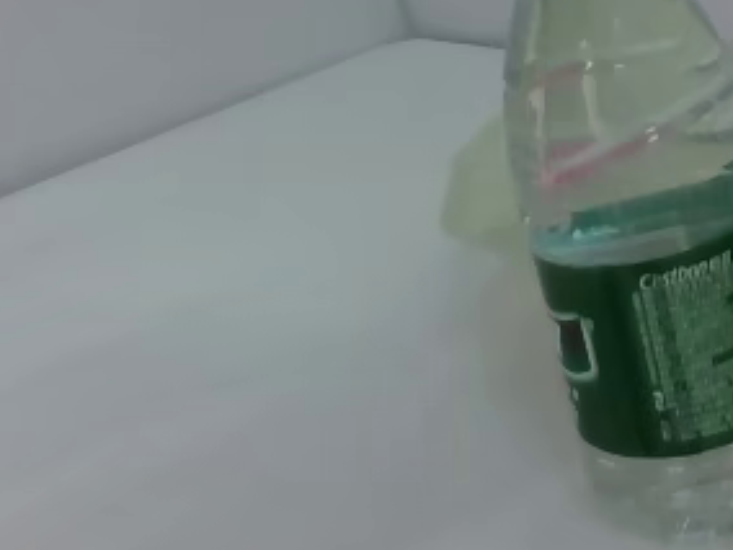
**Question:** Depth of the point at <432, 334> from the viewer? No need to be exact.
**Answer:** The point at <432, 334> sits about 57 cm away.

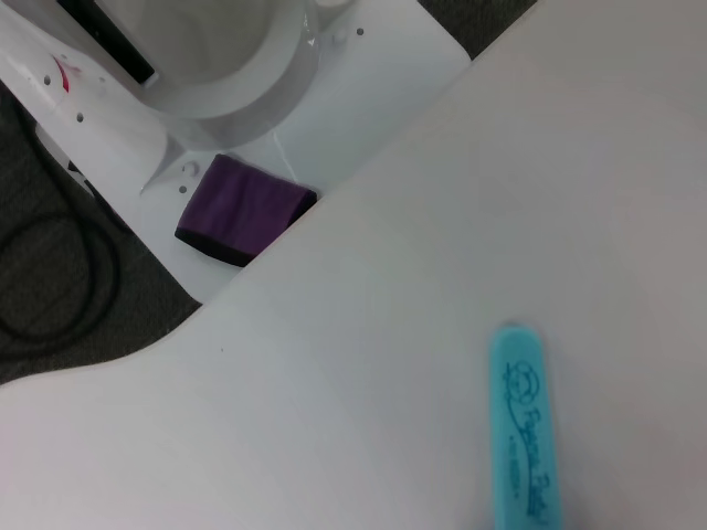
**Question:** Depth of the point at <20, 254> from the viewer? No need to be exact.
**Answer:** The point at <20, 254> sits about 101 cm away.

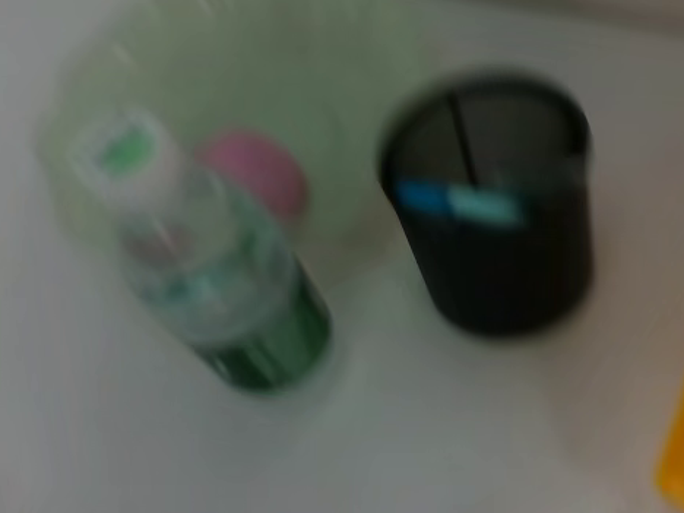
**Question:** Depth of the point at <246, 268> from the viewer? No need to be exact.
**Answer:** The point at <246, 268> sits about 33 cm away.

